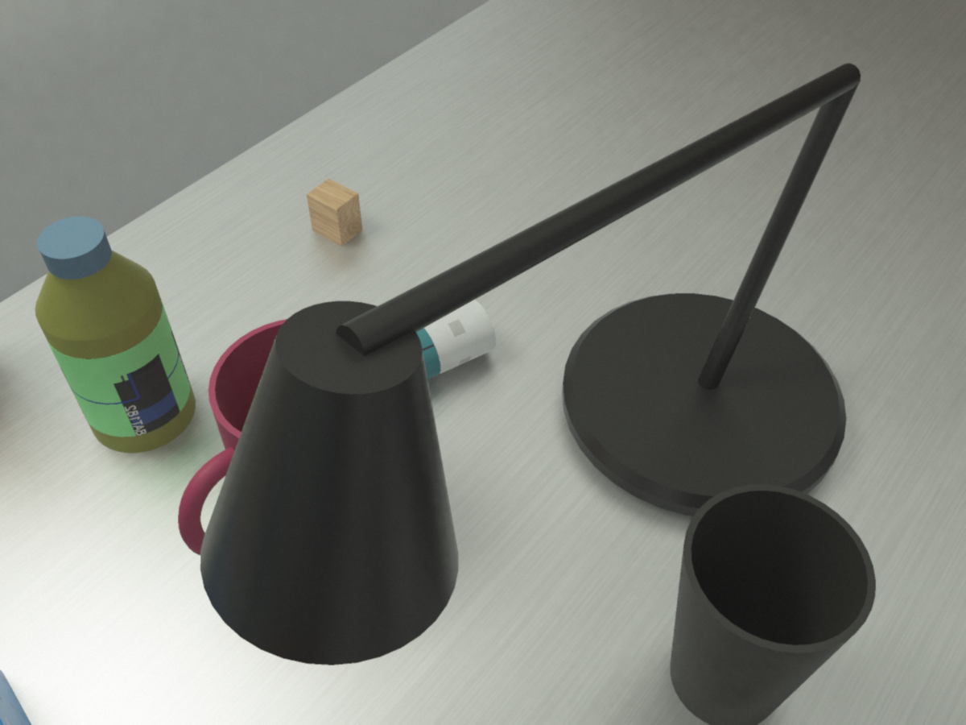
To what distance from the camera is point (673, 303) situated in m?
0.579

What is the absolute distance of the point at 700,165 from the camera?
355mm

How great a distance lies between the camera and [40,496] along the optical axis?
19.90 inches

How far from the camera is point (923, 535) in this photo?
494 millimetres

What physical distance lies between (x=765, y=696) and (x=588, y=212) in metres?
0.213

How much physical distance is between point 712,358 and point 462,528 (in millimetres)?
166

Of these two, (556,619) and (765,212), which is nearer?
(556,619)

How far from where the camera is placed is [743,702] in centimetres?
39.3

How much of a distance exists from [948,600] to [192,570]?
1.233 feet

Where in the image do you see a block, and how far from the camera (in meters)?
(335, 212), 0.616 meters

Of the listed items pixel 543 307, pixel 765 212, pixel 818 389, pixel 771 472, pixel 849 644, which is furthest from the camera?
pixel 765 212

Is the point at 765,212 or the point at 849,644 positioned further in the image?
the point at 765,212

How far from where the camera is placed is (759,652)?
0.348 meters

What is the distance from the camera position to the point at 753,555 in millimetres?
416

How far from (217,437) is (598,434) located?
21.2 centimetres

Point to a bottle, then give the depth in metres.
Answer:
(112,339), 0.461 metres

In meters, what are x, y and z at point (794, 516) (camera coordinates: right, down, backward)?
(0.128, 0.064, -0.393)

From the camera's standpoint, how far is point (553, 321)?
59.4 centimetres

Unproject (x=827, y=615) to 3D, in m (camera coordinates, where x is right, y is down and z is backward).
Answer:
(0.142, 0.105, -0.393)
